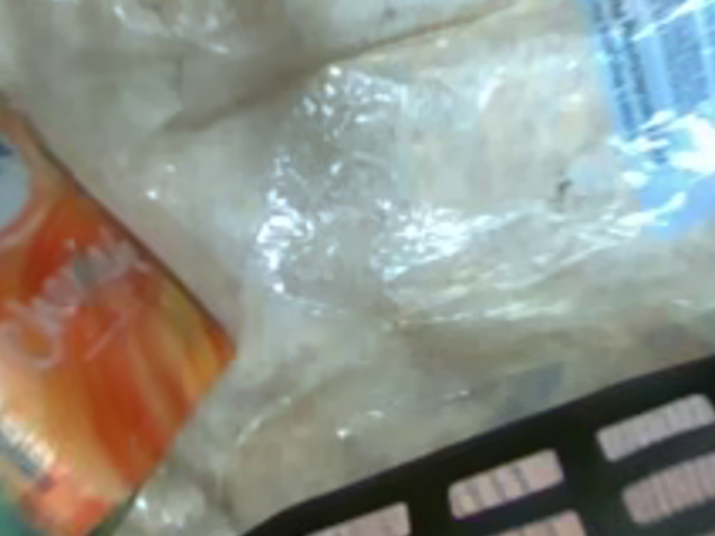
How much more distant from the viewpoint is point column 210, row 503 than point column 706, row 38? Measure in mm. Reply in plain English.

I'd say 46 millimeters.

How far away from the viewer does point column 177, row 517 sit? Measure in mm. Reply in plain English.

It's about 264 millimeters away.

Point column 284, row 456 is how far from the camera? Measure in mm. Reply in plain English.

About 260 millimeters from the camera.

